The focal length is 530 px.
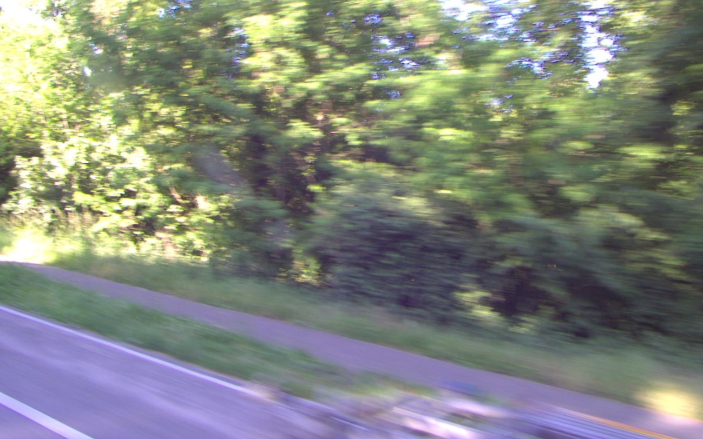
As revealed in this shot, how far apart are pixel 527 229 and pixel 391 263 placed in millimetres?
2558

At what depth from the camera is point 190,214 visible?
18467mm

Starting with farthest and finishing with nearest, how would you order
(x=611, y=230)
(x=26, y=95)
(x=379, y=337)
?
1. (x=26, y=95)
2. (x=611, y=230)
3. (x=379, y=337)

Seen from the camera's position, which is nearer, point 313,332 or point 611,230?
point 313,332

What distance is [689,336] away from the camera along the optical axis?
31.6 ft

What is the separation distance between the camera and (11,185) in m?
20.1

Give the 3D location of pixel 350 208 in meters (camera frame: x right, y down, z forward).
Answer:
(-0.01, -0.19, 10.24)

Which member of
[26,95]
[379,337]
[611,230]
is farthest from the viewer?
[26,95]

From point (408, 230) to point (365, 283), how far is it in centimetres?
138

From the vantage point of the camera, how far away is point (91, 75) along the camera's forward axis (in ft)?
46.2

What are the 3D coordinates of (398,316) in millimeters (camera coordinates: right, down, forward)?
(879, 1773, 10028)

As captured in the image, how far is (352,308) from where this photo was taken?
34.0 ft

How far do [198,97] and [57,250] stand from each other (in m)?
6.54

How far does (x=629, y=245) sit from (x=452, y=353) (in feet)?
15.9

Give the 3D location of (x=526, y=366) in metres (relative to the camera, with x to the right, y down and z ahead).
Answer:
(2.63, 2.14, 8.00)

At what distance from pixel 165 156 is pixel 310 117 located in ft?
13.3

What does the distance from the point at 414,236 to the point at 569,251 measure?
2.82 meters

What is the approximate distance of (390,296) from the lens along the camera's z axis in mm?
10115

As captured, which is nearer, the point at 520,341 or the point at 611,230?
the point at 520,341

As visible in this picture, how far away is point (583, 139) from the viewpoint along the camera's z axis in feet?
30.9

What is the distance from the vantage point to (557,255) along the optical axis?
9.70 metres

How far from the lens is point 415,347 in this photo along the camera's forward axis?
28.8ft
